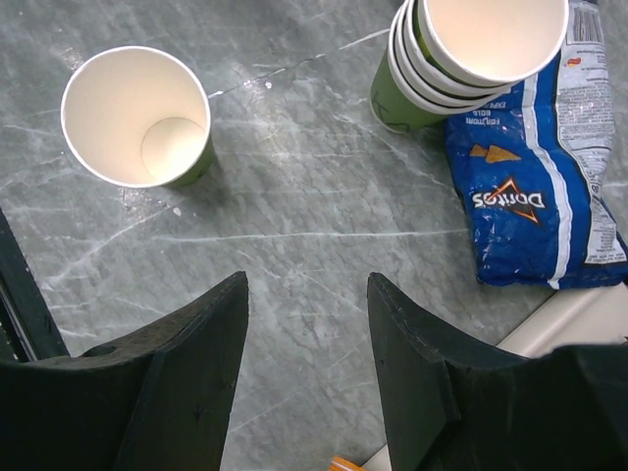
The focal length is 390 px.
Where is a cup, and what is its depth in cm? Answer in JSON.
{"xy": [496, 43], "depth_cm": 21.5}
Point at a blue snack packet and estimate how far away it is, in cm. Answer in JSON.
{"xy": [528, 154], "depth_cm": 34.6}
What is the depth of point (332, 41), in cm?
36.4
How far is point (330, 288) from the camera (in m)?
0.36
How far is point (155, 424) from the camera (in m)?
0.07
